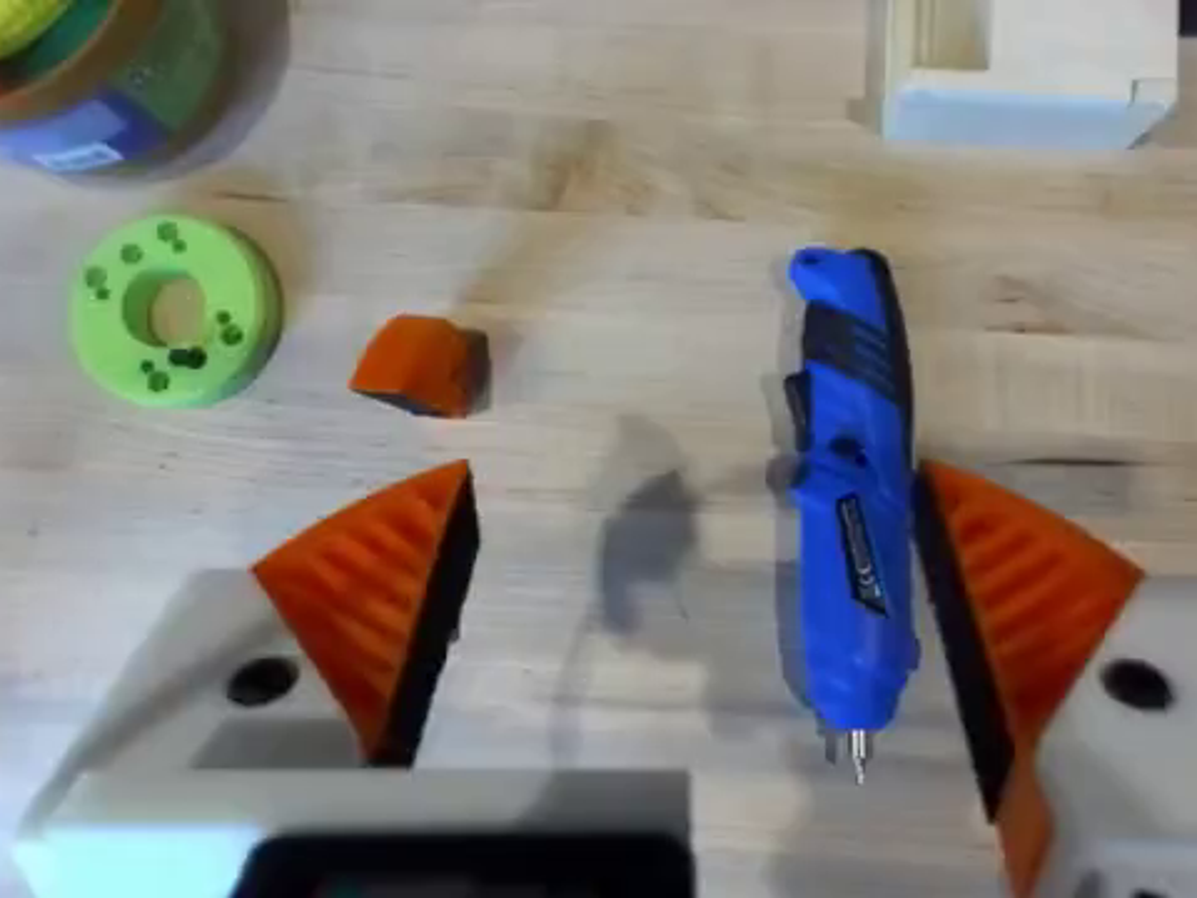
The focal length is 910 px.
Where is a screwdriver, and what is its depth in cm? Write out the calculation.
Position in the image: (846, 487)
Endpoints: (844, 249), (860, 783)
Size in the image = √((860 − 844)² + (783 − 249)²) = 534 px
True size ≈ 23.0 cm
Distance = focal length × true size ÷ size in the image = 910 × 23.0 ÷ 534 = 39.2 cm
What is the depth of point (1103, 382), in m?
0.42
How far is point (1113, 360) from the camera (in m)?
0.42
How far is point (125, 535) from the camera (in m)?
0.42
